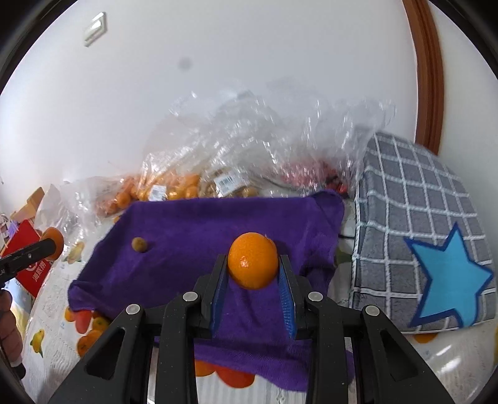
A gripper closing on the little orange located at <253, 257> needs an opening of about 3 cm.
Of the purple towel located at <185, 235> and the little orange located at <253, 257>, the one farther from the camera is the purple towel.
